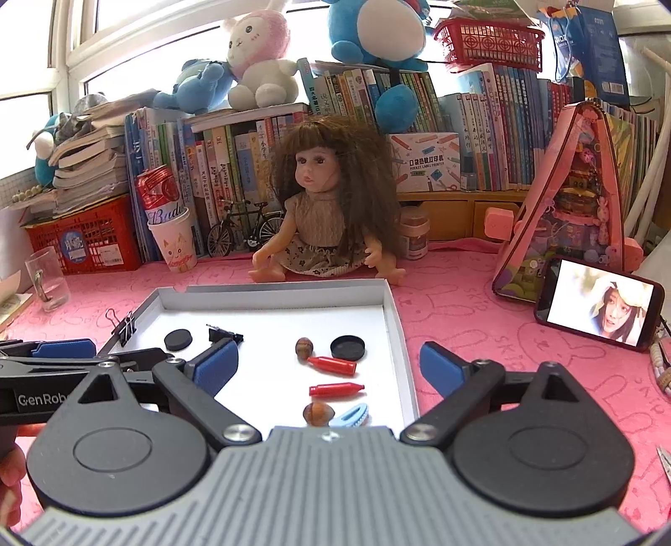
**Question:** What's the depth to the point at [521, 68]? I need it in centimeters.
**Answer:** 40.5 cm.

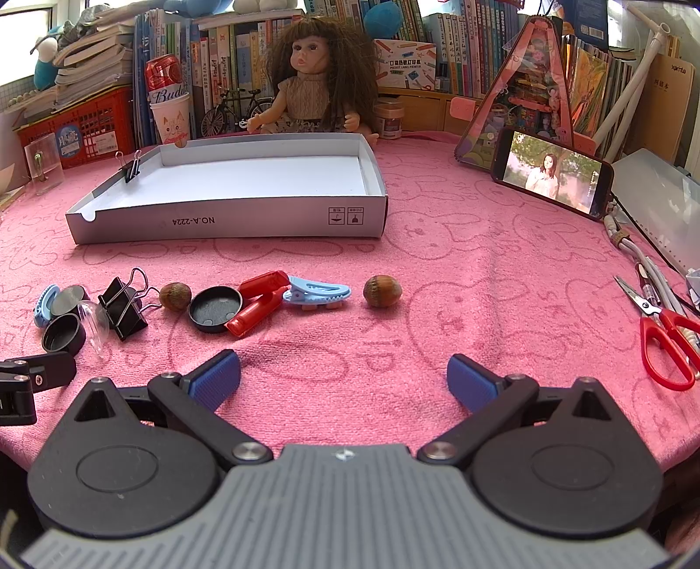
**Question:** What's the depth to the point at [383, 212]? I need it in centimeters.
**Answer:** 24.2 cm.

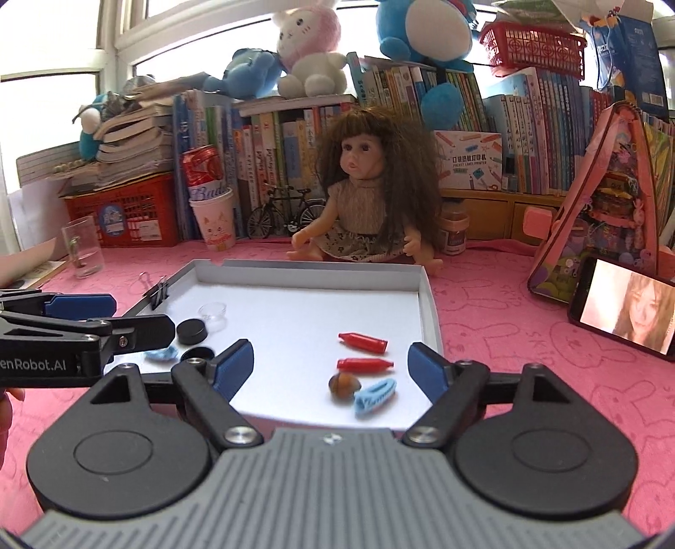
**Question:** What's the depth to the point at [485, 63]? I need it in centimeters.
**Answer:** 48.5 cm.

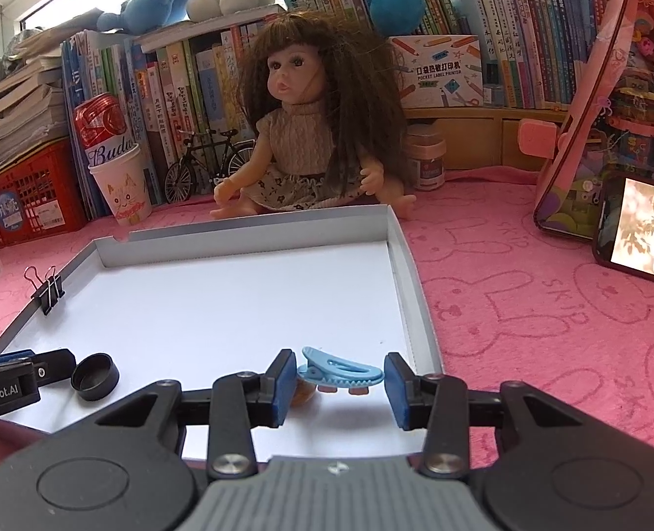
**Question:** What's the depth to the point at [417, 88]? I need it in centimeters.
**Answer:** 41.1 cm.

